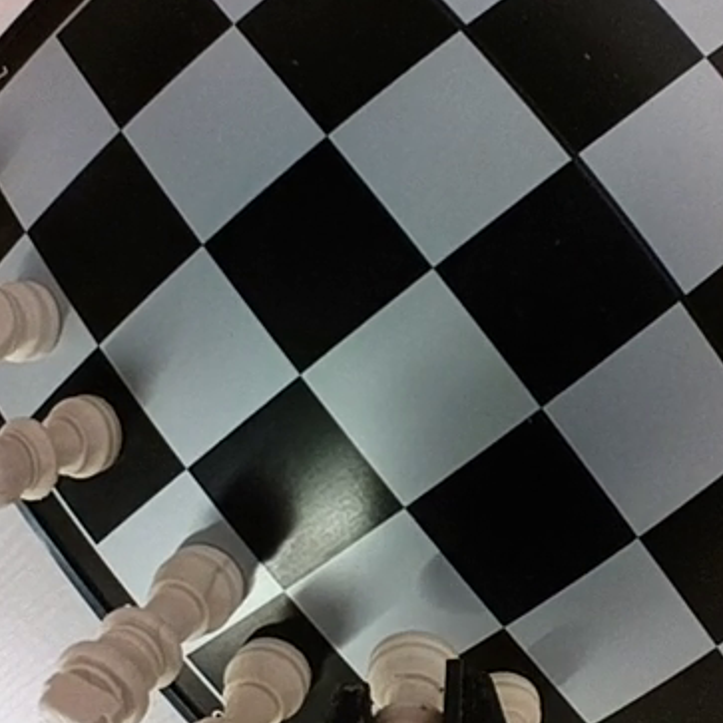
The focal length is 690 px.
Query: Report the point-to-point distance between the square at (451, 150) and the board at (538, 281). A rough figure will do.
Result: 1 inch
Query: I want to know how far the board is from the camera. A rough figure will do.
Result: 5 inches
Query: Tell me how far into the scene the square at (451, 150) sits, measured from the camera. A rough figure will do.
Result: 5 inches
Query: Does a 0.6 inches opening suffice to grasp the square at (451, 150) across its width? (Y/N)
Result: N
